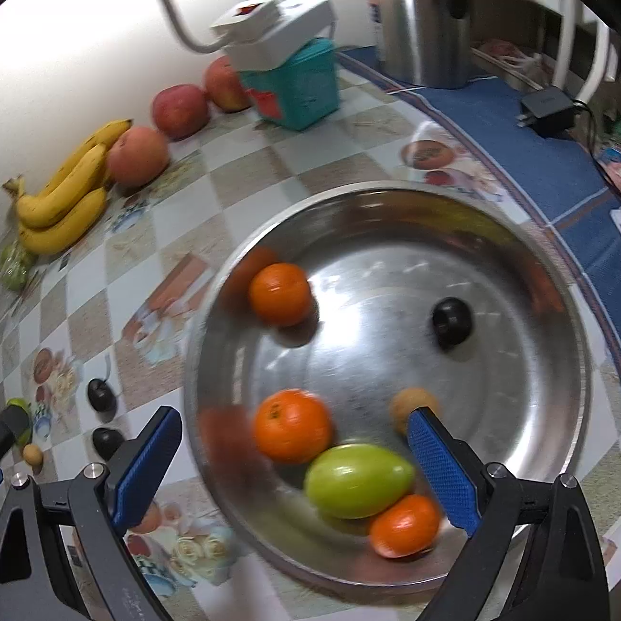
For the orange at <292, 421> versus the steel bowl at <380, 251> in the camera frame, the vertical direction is down.
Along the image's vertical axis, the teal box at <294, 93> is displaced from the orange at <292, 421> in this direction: up.
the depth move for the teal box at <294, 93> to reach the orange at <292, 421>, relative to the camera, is closer
